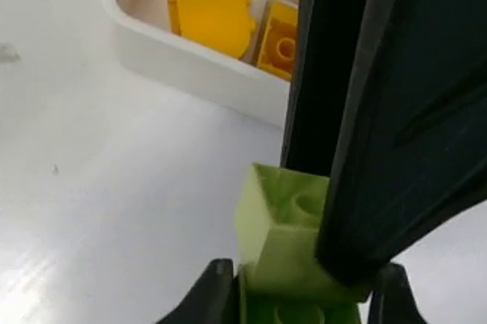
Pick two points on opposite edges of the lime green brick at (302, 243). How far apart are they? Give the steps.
Physical size ~ 3.1 cm
Endpoints: (296, 296), (312, 175)
Size in the image = sqrt((312 - 296)**2 + (296 - 175)**2) = 122 px
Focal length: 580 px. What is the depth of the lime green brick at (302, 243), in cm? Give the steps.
Distance = focal length * physical size / size in the image = 580 * 3.1 / 122 = 14.7 cm
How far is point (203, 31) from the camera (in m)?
0.31
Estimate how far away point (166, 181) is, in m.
0.33
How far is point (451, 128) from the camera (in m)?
0.12
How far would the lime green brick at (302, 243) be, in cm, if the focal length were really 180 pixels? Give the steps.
Distance = focal length * physical size / size in the image = 180 * 3.1 / 122 = 4.6 cm
